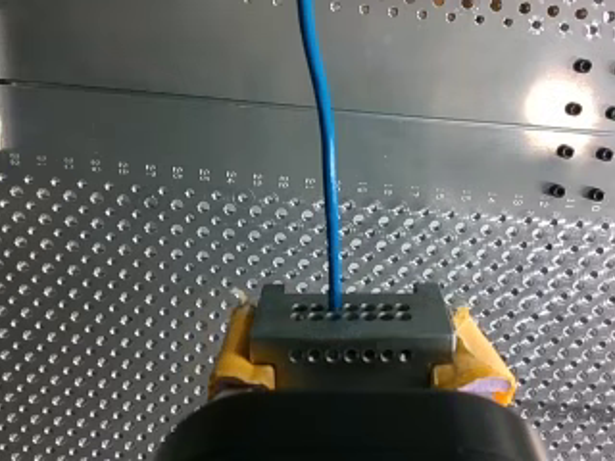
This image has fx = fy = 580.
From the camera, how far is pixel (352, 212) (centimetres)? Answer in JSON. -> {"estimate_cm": 44.6}
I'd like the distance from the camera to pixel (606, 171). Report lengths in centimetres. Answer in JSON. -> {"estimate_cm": 42.6}
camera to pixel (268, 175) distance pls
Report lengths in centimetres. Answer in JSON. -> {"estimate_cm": 44.1}
